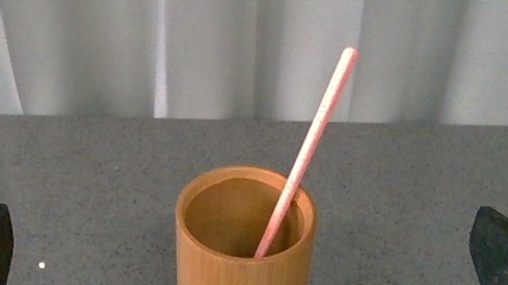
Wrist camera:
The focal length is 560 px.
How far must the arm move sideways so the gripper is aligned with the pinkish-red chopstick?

right 0.082 metres

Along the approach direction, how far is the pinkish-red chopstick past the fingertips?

roughly 0.201 metres

